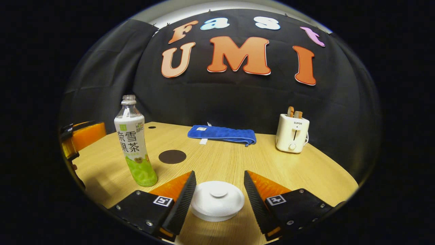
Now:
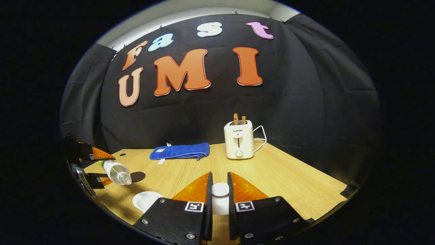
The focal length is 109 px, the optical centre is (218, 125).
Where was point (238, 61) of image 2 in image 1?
[297, 59]
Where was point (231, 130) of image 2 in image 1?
[292, 121]
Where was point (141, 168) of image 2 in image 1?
[179, 146]
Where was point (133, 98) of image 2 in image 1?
[179, 70]
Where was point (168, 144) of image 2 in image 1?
[208, 124]
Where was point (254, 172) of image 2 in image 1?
[305, 166]
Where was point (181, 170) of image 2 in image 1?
[231, 154]
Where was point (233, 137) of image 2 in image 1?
[291, 129]
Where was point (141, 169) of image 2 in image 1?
[178, 147]
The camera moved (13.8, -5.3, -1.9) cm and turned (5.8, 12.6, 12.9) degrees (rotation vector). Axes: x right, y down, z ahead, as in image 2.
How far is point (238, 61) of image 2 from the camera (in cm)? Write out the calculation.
In image 1: (297, 59)
Lens distortion: too large to triangulate
Depth ≈ 54.2 cm
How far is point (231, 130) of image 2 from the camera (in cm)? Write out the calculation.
In image 1: (292, 121)
Lens distortion: too large to triangulate
Depth ≈ 41.1 cm
